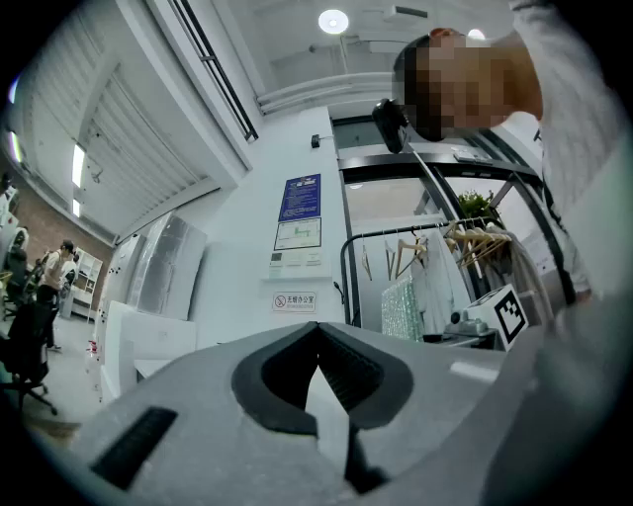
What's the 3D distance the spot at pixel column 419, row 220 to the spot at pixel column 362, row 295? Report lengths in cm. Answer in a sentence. The spot at pixel column 419, row 220 and the spot at pixel column 362, row 295 sit about 89.4cm from each other.
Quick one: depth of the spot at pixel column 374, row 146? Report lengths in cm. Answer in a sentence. The distance between the lens and the spot at pixel column 374, row 146 is 226.3cm.
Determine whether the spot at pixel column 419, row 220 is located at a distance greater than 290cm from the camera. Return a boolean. false
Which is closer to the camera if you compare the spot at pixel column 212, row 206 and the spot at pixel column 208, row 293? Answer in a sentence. Between the spot at pixel column 212, row 206 and the spot at pixel column 208, row 293, the one more in the foreground is the spot at pixel column 208, row 293.
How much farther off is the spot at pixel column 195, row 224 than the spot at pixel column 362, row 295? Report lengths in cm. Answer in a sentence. The extra depth of the spot at pixel column 195, row 224 over the spot at pixel column 362, row 295 is 51.1cm.
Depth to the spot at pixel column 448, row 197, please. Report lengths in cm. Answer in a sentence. Along the camera's viewing axis, the spot at pixel column 448, row 197 is 109.6cm out.
